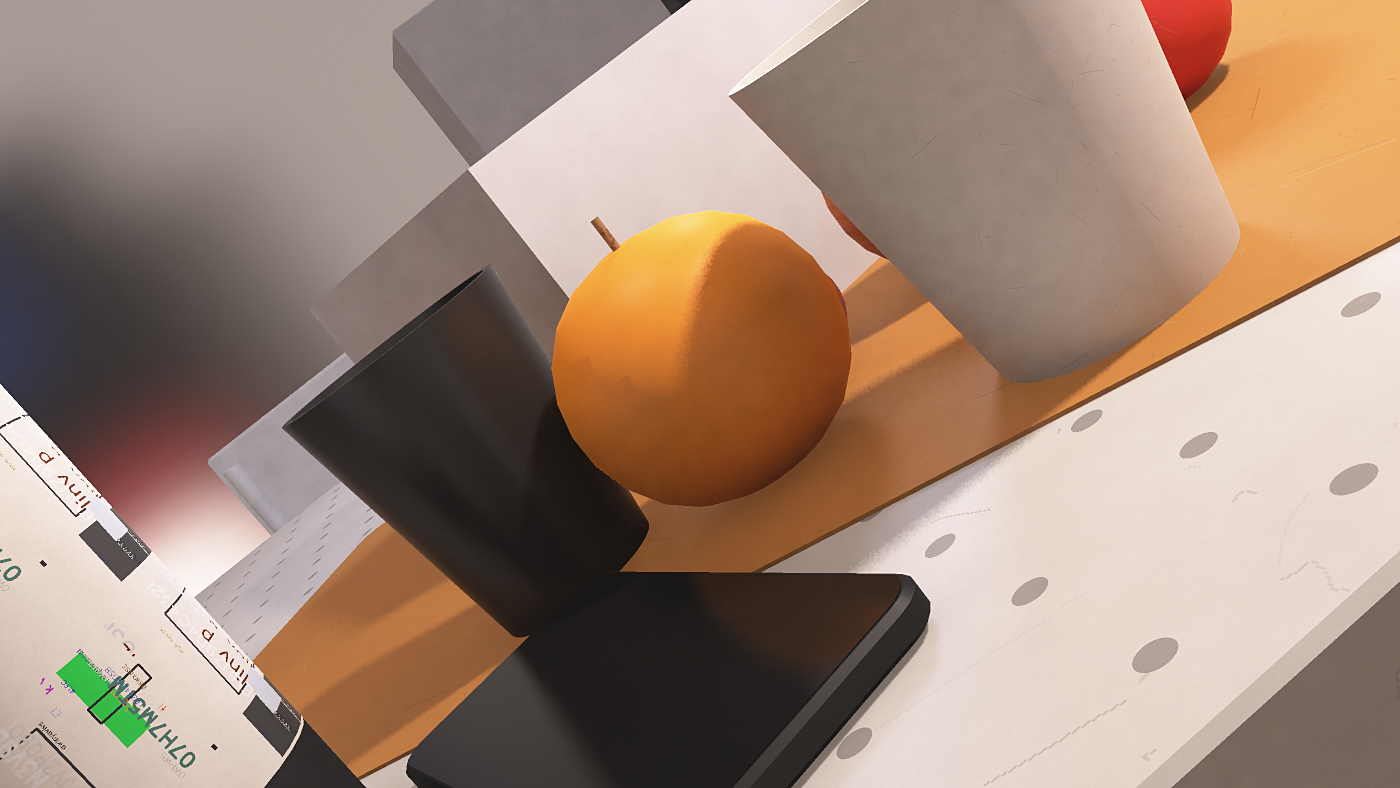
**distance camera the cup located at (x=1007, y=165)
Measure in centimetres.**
27.8 cm

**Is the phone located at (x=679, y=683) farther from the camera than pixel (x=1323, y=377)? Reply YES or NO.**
YES

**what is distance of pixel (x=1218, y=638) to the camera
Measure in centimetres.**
19.1 cm

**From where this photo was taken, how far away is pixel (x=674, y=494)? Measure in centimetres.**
35.9 cm

